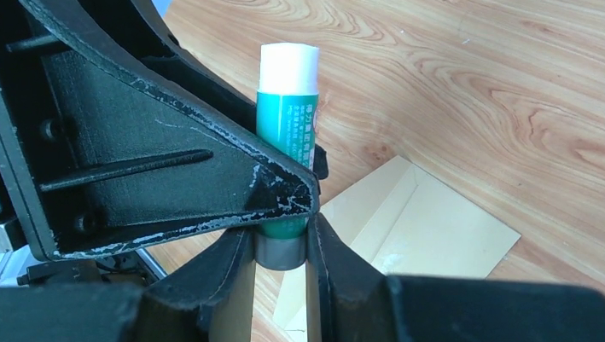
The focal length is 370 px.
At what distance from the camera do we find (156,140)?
0.353 ft

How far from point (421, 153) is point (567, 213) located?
0.127 meters

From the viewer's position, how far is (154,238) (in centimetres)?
10.9

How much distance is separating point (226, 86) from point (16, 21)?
66 mm

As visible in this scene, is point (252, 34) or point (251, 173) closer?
point (251, 173)

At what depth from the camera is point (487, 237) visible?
0.331 m

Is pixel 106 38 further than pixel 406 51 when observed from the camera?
No

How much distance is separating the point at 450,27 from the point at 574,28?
0.331 feet

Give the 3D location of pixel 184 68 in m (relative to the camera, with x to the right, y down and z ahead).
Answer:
(-0.043, -0.037, 0.130)

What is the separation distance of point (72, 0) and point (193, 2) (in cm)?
50.1

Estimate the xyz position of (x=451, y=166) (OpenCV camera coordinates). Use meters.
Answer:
(0.140, -0.004, 0.355)

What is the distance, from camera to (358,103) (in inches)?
15.90

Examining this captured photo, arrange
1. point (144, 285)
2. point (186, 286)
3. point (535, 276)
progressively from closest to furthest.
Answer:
point (186, 286) → point (535, 276) → point (144, 285)

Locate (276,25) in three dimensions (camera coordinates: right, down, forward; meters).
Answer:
(-0.033, -0.186, 0.468)

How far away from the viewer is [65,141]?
0.107 meters

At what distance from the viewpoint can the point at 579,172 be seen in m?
0.314

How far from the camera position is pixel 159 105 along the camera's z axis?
10.4 cm

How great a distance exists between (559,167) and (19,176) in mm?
370

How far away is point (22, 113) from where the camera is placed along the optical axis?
94 millimetres

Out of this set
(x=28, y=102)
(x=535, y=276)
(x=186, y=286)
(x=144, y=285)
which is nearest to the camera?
(x=186, y=286)

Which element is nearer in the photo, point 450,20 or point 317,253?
point 317,253

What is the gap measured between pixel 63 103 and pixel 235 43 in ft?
1.365

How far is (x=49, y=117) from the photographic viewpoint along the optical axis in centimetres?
10.2
